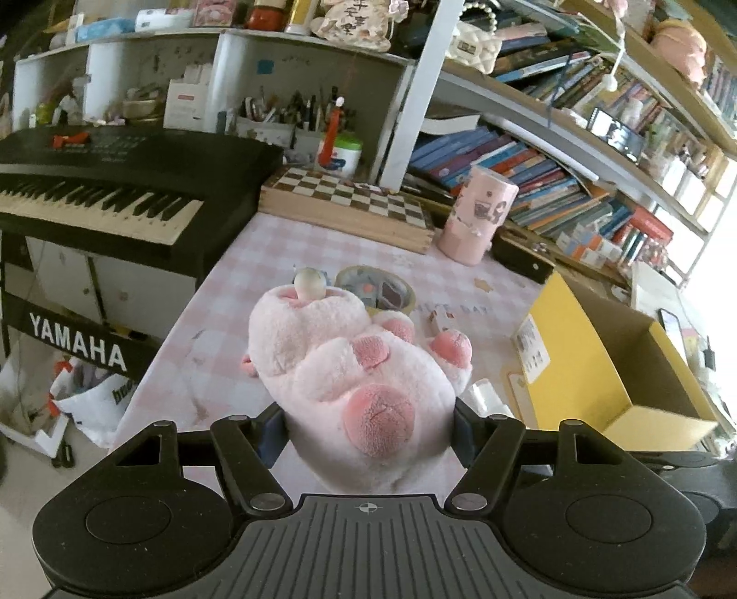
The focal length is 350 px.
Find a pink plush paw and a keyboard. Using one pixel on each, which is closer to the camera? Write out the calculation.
Pink plush paw: at (377, 414), depth ≈ 9.9 cm
Keyboard: at (162, 198), depth ≈ 43.6 cm
Compare the depths: 9.9 < 43.6
Closer: pink plush paw
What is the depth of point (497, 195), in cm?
49.7
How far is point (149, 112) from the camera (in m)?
0.615
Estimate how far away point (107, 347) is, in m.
0.656
